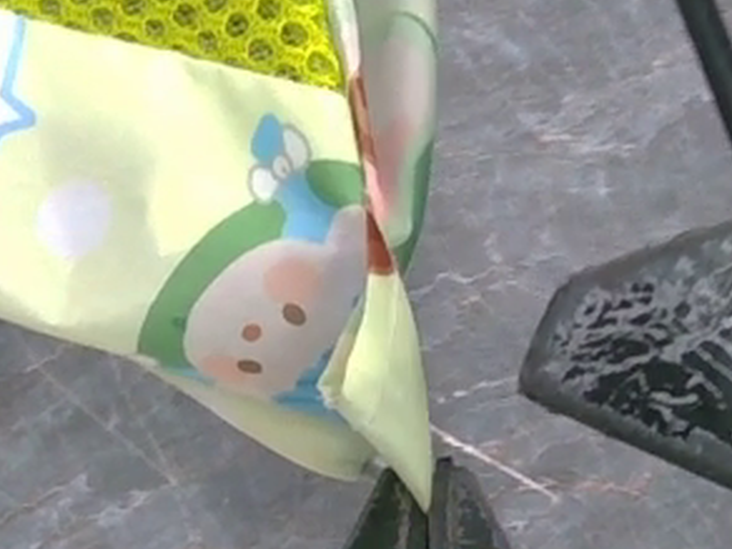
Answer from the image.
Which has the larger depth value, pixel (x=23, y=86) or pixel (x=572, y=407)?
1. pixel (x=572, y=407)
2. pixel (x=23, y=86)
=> 2
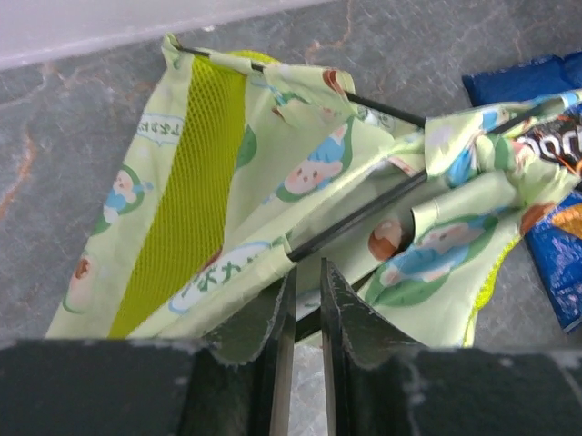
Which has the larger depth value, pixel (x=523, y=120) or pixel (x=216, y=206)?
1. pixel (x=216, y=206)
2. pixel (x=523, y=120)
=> 1
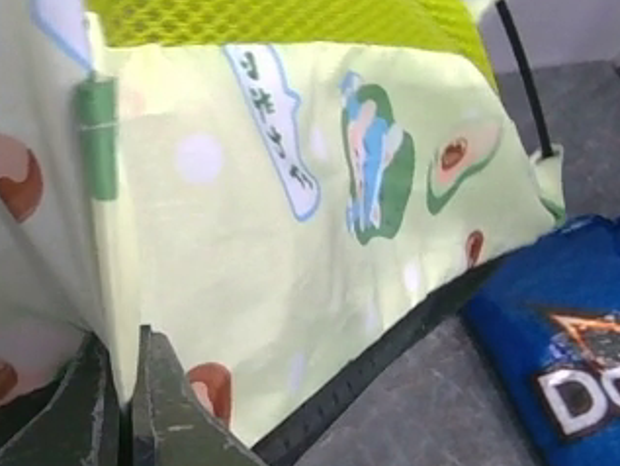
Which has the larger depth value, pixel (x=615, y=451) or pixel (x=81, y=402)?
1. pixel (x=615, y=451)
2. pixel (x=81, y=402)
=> 1
